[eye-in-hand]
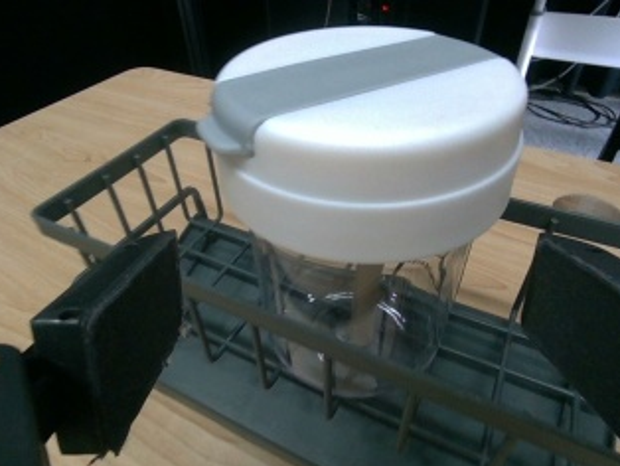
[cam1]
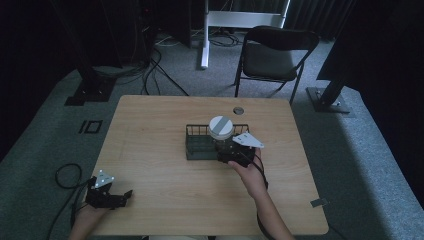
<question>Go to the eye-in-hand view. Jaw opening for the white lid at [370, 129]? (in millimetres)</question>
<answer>~76 millimetres</answer>
